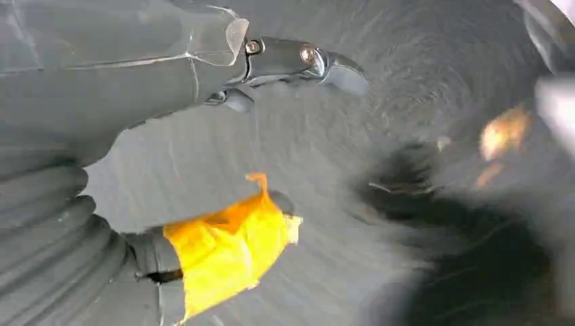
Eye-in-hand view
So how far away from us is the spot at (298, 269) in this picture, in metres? That's 0.802 metres.
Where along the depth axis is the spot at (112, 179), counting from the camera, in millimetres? Maybe 827 millimetres.
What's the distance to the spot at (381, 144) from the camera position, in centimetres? Around 67.6 centimetres.
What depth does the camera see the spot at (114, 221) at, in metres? 0.857 metres from the camera.
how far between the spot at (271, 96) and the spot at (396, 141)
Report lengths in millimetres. The distance is about 310 millimetres.
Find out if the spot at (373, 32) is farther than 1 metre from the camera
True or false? False
